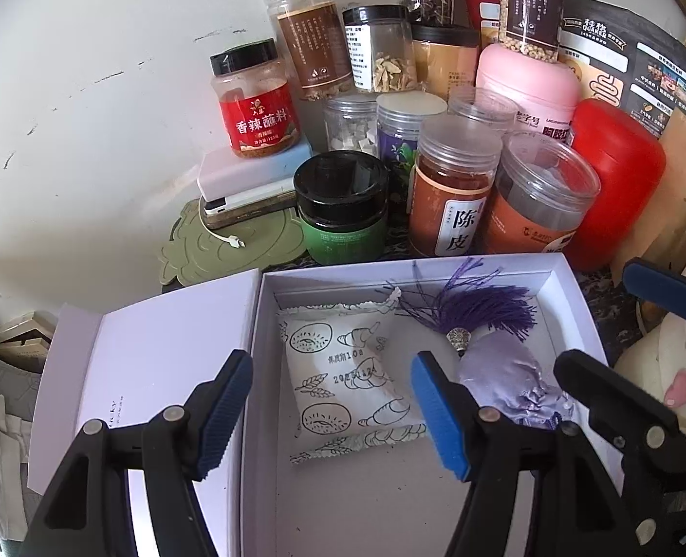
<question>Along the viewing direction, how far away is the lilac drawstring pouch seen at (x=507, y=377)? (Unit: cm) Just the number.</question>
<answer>15.9</answer>
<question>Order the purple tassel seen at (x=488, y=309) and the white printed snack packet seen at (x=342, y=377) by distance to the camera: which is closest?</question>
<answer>white printed snack packet</answer>
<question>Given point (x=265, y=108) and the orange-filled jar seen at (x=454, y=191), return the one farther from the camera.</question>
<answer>point (x=265, y=108)</answer>
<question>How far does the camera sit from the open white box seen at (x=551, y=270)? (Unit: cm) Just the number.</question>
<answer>19.5</answer>
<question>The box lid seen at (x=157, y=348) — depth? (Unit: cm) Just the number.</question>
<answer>18.5</answer>
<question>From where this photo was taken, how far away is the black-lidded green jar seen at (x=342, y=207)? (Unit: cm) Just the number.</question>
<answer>20.3</answer>
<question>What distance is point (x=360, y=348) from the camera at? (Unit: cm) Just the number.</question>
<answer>16.5</answer>
